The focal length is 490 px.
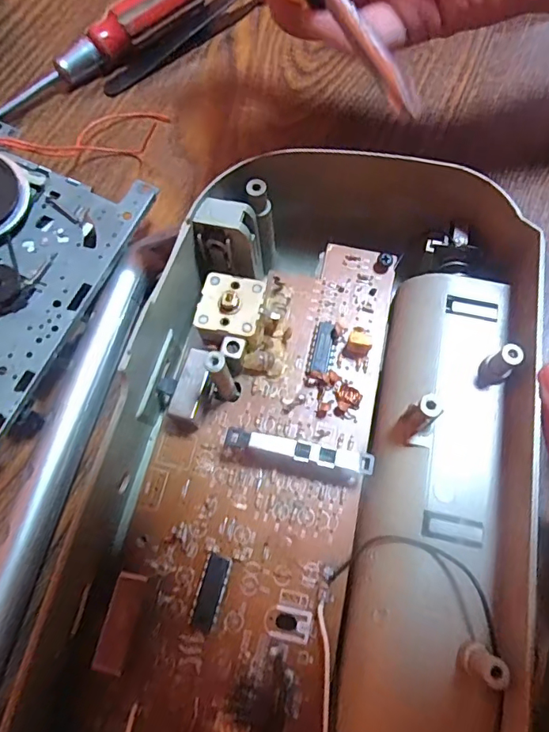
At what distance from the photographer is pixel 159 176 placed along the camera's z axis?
0.227 m

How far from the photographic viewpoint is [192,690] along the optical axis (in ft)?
0.457

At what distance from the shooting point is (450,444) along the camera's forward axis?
0.144 meters

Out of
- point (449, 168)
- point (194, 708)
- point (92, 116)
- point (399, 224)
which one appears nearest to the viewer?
point (194, 708)

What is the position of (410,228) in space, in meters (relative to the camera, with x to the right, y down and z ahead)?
(0.052, -0.053, 0.182)

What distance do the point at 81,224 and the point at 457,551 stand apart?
0.177 m

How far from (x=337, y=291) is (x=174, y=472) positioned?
0.085 meters

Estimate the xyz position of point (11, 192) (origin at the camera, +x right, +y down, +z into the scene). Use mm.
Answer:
(-101, -67, 190)

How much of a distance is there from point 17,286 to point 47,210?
0.113ft

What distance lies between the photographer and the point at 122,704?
13.7cm

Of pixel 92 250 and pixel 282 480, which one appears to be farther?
pixel 92 250

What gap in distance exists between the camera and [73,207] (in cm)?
19.7

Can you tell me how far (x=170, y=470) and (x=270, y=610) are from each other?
0.170 ft

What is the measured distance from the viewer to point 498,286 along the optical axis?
162 mm

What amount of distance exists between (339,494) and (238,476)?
0.033 m

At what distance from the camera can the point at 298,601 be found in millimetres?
147

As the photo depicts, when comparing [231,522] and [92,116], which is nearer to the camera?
[231,522]

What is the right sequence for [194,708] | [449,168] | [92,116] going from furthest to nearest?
[92,116] → [449,168] → [194,708]

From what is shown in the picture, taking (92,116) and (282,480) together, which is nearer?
(282,480)

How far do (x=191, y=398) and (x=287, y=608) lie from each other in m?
0.068

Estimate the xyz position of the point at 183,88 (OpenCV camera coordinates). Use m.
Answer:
(-0.046, -0.142, 0.245)

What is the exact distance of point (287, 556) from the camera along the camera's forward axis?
151mm

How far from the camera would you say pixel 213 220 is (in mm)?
156
